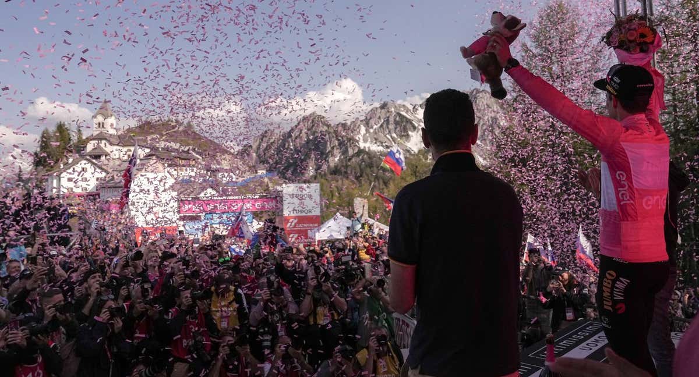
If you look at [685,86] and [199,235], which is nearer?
[685,86]

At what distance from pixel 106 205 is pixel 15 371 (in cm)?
2235

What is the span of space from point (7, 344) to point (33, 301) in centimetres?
204

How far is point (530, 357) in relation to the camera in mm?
4402

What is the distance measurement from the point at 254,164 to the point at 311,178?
4032 cm

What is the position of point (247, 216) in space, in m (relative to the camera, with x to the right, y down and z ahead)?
(-4.26, 1.18, 21.61)

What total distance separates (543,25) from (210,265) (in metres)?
20.9

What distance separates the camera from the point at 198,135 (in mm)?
21844

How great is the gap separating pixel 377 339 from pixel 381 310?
68 cm

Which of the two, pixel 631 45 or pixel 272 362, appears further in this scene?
pixel 272 362

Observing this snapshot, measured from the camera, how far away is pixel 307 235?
26000mm

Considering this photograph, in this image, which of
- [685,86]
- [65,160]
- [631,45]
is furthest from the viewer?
[65,160]

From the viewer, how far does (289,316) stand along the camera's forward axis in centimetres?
695

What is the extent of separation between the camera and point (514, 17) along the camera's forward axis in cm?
232

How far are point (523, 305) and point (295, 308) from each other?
4616 mm

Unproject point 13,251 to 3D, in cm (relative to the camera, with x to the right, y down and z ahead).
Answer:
(-761, 142, 1175)

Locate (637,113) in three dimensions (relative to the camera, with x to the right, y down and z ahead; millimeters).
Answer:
(1435, -376, 2584)

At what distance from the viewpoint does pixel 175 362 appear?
20.8 ft

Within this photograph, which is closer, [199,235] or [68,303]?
[68,303]

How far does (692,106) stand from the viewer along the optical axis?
15.9 meters

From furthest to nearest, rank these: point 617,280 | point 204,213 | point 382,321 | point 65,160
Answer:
point 65,160 > point 204,213 > point 382,321 > point 617,280

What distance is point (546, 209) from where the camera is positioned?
20.3 m

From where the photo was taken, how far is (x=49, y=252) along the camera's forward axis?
1249 centimetres
